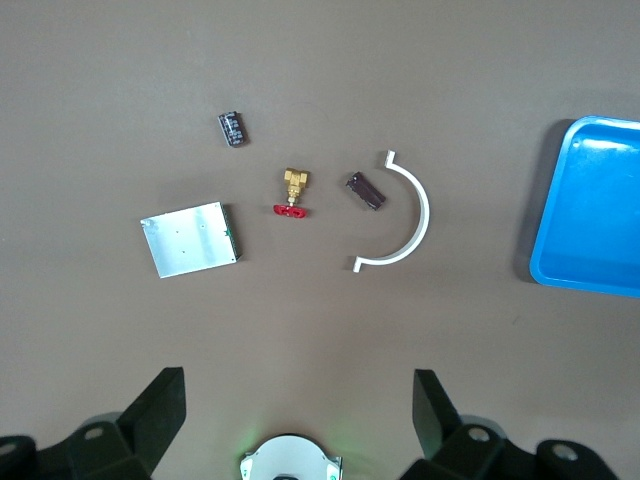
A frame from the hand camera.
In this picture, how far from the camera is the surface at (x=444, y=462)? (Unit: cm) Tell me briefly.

The camera sees the surface at (x=444, y=462) at a depth of 9.3 cm.

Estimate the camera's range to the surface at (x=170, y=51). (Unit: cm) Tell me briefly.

The camera sees the surface at (x=170, y=51) at a depth of 57.5 cm.

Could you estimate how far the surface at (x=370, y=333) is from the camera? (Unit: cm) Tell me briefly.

The estimated depth of the surface at (x=370, y=333) from the camera is 68.0 cm.

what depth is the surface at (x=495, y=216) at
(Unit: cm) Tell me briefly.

The surface at (x=495, y=216) appears at a camera distance of 62.8 cm.

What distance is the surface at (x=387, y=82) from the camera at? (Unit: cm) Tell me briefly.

The distance between the lens and the surface at (x=387, y=82) is 58.1 cm.

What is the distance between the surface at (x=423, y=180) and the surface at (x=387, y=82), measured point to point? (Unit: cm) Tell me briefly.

The 3D distance between the surface at (x=423, y=180) and the surface at (x=387, y=82) comes to 15.9 cm.

